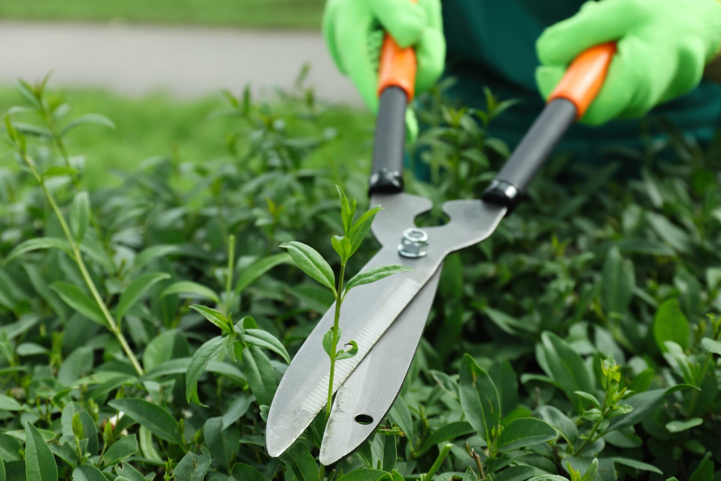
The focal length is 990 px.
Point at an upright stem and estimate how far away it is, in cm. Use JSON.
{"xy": [85, 271], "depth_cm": 82.5}
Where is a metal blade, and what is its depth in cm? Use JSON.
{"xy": [371, 309], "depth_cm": 73.4}
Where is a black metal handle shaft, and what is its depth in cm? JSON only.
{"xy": [531, 153], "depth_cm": 86.7}
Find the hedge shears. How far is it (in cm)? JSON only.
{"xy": [409, 247], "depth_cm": 79.7}
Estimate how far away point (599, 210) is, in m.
1.102
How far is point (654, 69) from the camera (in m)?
0.960
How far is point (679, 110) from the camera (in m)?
1.247
